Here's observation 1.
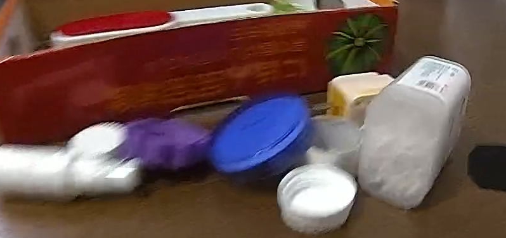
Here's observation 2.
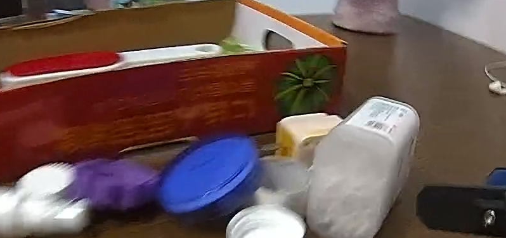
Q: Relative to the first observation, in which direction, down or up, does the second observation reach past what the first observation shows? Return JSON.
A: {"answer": "up"}
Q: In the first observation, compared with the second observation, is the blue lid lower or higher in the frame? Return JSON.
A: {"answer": "higher"}
